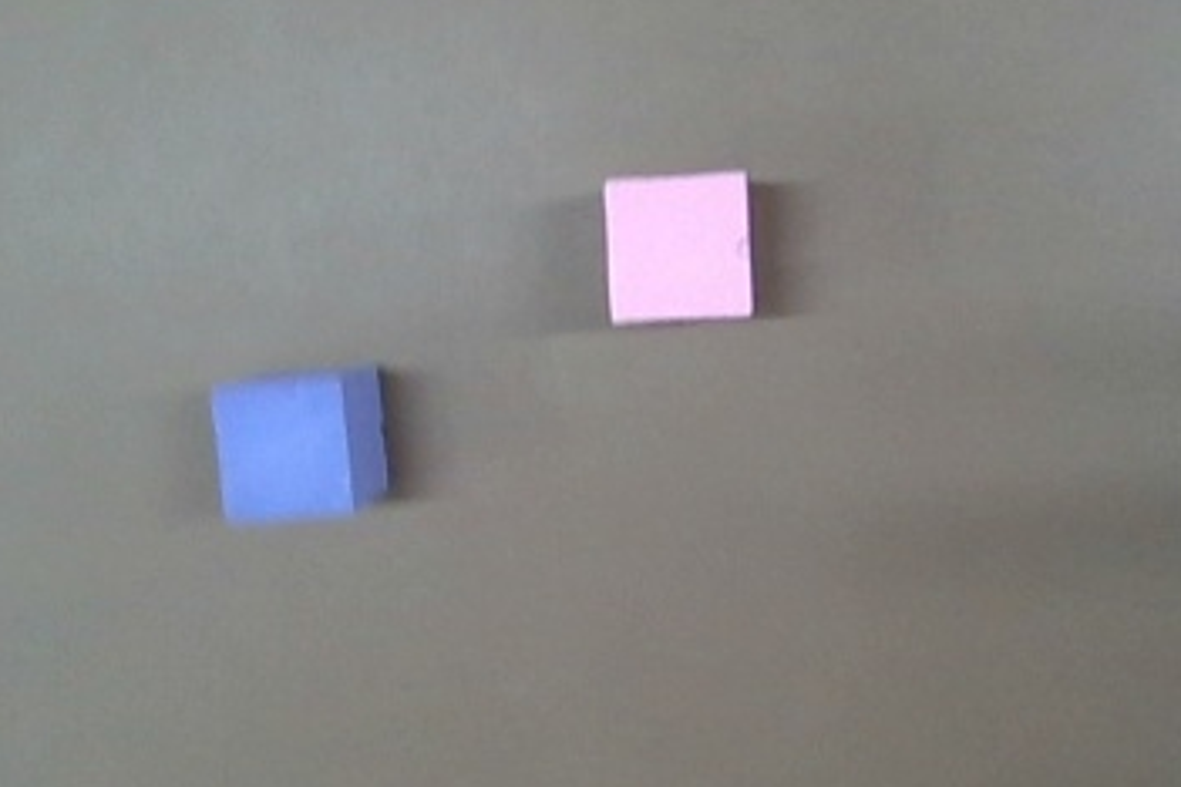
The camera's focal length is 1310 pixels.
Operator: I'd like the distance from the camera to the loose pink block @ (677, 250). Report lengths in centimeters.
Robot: I'd say 54.7 centimeters.
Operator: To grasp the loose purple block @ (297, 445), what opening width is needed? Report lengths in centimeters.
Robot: It's about 7.5 centimeters across.
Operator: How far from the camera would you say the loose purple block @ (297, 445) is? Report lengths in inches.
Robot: Maybe 22.3 inches.
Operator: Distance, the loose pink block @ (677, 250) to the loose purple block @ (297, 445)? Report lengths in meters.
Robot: 0.186 meters or so.
